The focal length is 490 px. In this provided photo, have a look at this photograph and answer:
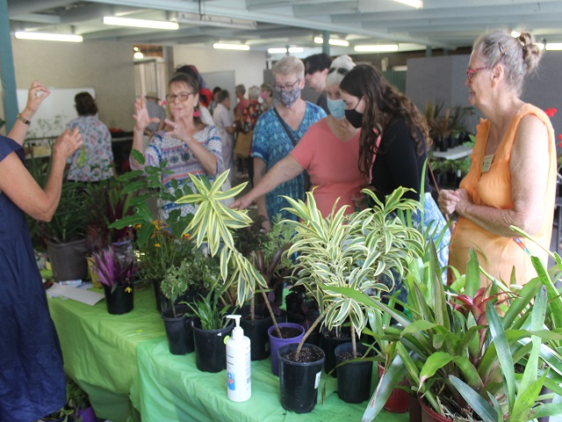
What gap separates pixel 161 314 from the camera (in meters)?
1.80

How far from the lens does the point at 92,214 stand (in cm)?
234

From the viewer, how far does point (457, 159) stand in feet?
18.9

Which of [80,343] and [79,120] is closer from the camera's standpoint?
[80,343]

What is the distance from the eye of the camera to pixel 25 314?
1.92 metres

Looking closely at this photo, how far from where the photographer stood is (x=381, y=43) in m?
11.8

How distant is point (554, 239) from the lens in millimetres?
4621

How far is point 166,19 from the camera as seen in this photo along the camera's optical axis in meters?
6.85

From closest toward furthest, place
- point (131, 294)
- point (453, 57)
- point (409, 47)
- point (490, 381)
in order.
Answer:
1. point (490, 381)
2. point (131, 294)
3. point (453, 57)
4. point (409, 47)

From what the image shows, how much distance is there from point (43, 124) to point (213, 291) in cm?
714

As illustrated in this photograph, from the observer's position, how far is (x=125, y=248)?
229 cm

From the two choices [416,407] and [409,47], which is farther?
[409,47]

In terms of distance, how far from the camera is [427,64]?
757 centimetres

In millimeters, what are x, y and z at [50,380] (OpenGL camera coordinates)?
(-929, -681, -1989)

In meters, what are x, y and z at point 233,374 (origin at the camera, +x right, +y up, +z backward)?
(-0.13, -0.46, -1.38)

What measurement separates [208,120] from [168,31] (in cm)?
728

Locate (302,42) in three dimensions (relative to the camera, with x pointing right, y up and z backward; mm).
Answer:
(520, 4068, -11938)

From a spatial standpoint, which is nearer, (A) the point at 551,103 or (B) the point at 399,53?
(A) the point at 551,103

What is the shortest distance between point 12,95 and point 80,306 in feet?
6.37

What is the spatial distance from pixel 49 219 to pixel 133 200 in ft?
1.46

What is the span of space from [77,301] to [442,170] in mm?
3989

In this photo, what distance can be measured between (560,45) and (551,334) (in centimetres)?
1255

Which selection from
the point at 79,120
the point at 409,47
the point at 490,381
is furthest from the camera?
the point at 409,47
